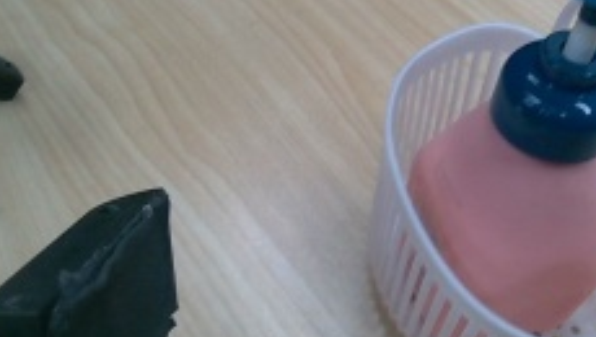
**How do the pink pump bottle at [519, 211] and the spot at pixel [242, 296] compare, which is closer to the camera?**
the pink pump bottle at [519, 211]

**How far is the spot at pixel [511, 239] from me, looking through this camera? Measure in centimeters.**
17.3 centimeters

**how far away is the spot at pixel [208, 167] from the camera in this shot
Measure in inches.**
12.3 inches

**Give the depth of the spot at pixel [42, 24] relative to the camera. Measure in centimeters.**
39.4 centimeters

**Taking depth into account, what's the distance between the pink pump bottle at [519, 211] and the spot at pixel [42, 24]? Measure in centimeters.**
34.4 centimeters

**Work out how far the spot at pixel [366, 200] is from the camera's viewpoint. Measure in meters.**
0.294 meters

